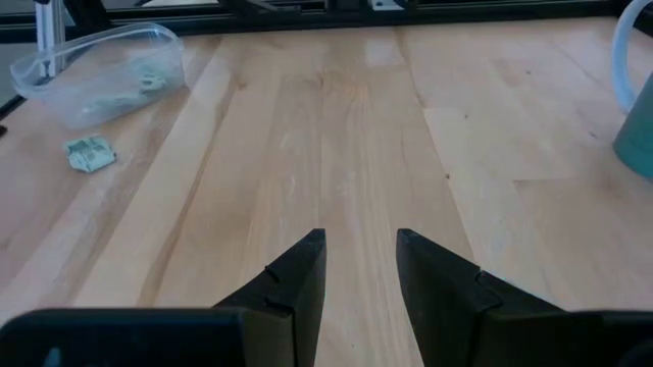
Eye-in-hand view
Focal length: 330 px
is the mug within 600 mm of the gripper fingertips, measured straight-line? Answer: yep
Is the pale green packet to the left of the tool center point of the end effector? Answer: yep
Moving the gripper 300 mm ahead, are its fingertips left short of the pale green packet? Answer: nope
